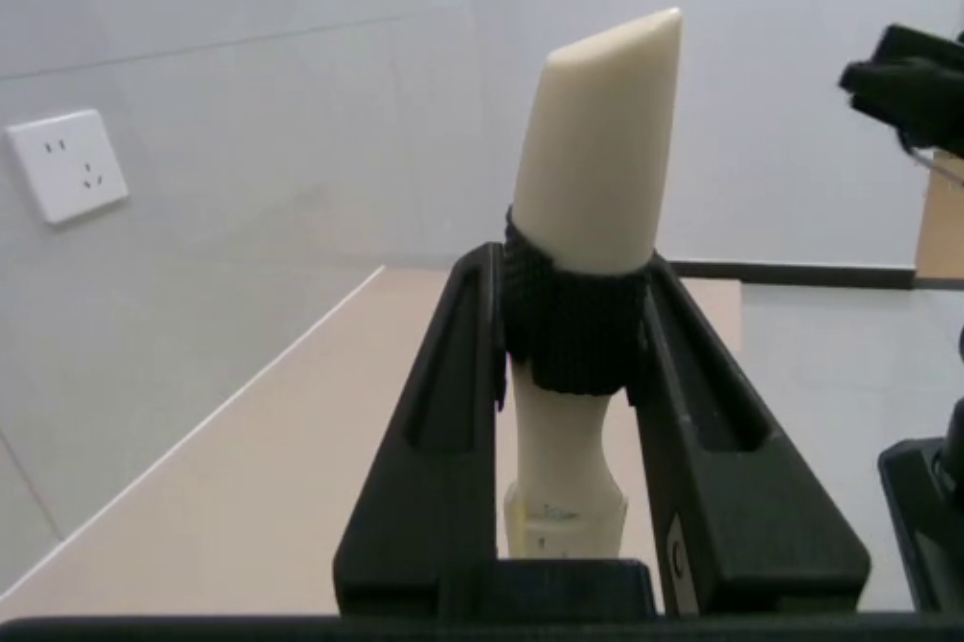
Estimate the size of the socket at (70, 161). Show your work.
True span: about 7.6 cm
Edges: (28, 177), (110, 146)
Span in the image = sqrt((110 - 28)^2 + (177 - 146)^2) = 88 px
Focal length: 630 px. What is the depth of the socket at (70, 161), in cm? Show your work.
Depth = focal length * true span / span in the image = 630 * 7.6 / 88 = 54.4 cm
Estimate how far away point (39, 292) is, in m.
0.495
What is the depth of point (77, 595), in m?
0.495
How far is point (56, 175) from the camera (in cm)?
49.7
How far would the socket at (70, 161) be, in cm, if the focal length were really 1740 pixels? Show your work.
Depth = focal length * true span / span in the image = 1740 * 7.6 / 88 = 150.3 cm
